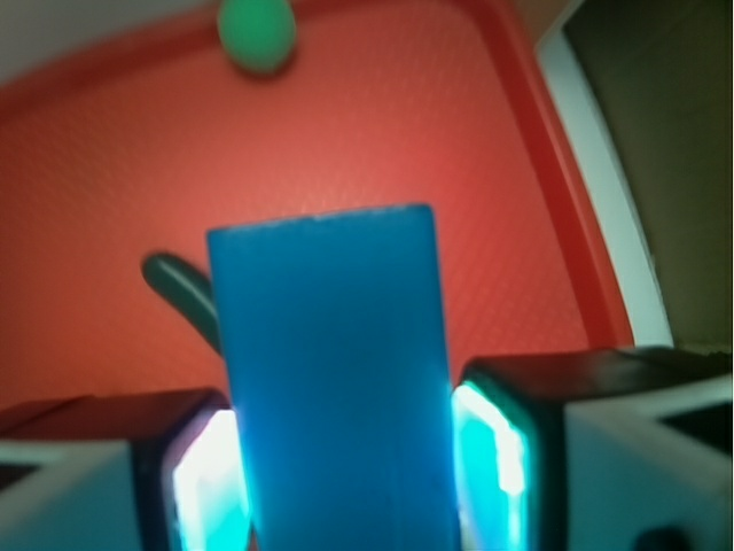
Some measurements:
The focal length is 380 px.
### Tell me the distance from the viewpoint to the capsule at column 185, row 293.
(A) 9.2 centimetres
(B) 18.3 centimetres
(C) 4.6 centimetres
(B)

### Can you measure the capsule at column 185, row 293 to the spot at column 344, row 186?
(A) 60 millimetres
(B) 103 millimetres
(B)

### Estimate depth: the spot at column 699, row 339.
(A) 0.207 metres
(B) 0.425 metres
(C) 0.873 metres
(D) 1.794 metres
(A)

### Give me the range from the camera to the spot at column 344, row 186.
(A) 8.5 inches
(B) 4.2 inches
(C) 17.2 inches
(A)

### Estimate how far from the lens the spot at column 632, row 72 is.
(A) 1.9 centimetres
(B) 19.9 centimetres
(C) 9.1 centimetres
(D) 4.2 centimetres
(B)

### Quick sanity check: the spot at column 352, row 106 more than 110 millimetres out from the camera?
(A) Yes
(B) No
(A)

